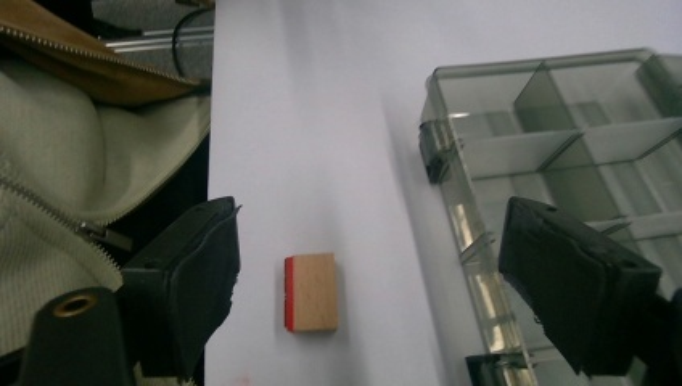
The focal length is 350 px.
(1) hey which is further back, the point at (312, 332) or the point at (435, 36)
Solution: the point at (435, 36)
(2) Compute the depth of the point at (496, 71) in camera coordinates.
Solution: 0.195 m
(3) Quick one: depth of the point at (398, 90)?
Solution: 0.236 m
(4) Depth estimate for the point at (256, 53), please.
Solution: 0.250 m
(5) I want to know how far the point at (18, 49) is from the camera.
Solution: 0.219 m
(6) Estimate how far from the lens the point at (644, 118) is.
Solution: 0.210 m
